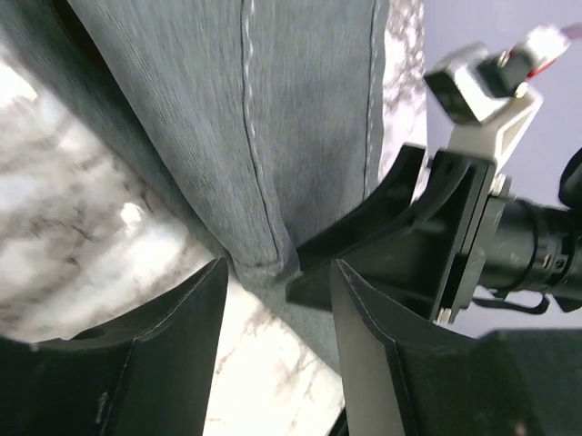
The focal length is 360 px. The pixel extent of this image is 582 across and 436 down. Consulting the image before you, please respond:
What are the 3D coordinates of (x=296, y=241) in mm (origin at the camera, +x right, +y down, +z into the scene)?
(2, 14, 274)

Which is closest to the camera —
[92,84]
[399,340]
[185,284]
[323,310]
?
[399,340]

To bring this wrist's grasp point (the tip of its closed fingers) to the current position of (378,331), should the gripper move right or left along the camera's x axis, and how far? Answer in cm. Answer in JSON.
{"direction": "right", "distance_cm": 2.4}

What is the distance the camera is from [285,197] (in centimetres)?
25.5

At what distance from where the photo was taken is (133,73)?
0.121 m

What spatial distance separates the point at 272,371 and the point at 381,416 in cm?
22.4

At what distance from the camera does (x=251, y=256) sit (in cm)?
20.1

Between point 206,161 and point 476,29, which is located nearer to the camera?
point 206,161

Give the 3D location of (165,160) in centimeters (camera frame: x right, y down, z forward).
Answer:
(-5.3, -2.6, 14.8)

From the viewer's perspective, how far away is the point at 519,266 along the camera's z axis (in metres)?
0.206

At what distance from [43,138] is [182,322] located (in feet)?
0.325

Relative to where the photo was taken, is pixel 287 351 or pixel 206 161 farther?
pixel 287 351

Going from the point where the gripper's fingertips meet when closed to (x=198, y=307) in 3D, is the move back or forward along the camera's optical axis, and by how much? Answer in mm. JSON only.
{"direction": "back", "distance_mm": 47}

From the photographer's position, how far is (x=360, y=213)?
242 mm

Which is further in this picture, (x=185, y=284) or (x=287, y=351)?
(x=287, y=351)

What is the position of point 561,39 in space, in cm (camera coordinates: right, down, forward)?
(13.3, -9.1, 17.5)

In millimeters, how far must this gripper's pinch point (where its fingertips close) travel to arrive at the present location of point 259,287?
85

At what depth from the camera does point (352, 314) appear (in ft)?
0.310

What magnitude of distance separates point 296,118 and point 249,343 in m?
0.162

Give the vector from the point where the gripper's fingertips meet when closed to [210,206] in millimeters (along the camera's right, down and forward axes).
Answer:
(-33, -26, 19)

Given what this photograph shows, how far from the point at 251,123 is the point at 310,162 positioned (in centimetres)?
7.7

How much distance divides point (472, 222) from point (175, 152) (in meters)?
0.148

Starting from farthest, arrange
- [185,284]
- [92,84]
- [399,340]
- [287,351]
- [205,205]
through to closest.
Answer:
[287,351] → [205,205] → [92,84] → [185,284] → [399,340]

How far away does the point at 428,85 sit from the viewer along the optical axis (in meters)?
0.219

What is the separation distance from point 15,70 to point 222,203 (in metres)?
0.092

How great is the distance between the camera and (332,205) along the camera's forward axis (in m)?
0.311

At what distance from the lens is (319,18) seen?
0.849ft
